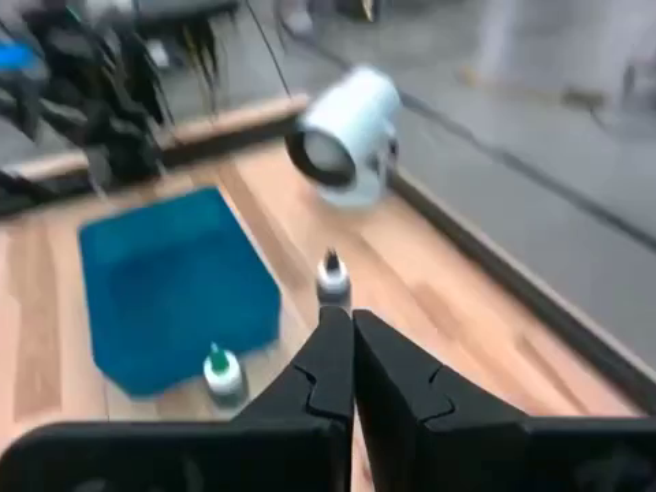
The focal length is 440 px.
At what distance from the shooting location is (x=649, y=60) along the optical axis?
2919 millimetres

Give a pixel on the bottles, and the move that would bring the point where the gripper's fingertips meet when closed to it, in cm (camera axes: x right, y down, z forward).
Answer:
(334, 284), offset (0.0, 1.8, 31.1)

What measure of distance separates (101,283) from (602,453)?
584mm

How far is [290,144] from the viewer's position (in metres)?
0.602

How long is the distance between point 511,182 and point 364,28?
2338 mm

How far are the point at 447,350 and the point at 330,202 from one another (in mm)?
299

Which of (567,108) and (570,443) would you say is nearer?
(570,443)

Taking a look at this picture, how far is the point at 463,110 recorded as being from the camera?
3039 mm

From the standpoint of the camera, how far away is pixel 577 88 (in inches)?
117.97

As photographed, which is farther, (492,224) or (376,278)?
(492,224)

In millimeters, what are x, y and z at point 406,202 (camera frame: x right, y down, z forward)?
(116, -64, 667)

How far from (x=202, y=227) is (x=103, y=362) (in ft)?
0.879

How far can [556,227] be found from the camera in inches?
84.19

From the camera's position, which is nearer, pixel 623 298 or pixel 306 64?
pixel 623 298

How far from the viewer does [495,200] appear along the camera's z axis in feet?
7.592

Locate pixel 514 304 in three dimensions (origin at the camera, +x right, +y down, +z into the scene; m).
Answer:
(0.211, 0.066, 0.509)

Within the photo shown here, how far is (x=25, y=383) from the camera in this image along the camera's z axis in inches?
17.73

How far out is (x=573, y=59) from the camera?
3197mm
